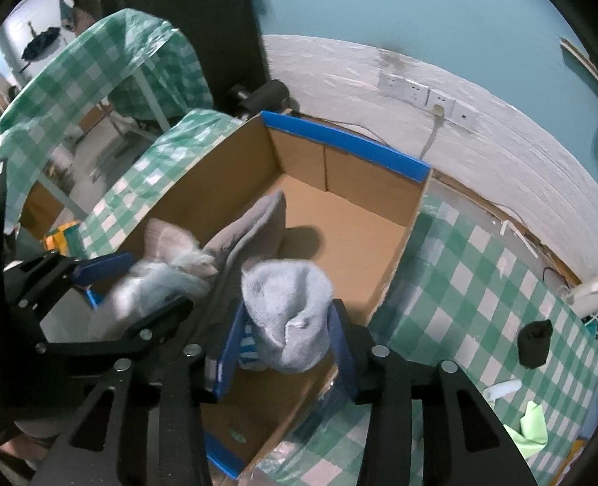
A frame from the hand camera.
### For this image, is the spot at (x=463, y=183) less than 1000 mm away from the camera?
yep

### Taking depth into account, what's the distance between the spot at (x=289, y=354) and the spot at (x=389, y=334)?
150 mm

### how far is it the spot at (x=94, y=301) to the spot at (x=308, y=179)
310 mm

### depth from camera for the spot at (x=389, y=334)
224 mm

### The spot at (x=308, y=179) is further than the spot at (x=94, y=301) by how much?
173 mm

### How far do you reckon the spot at (x=145, y=370) is from the spot at (x=463, y=183)?
979 mm

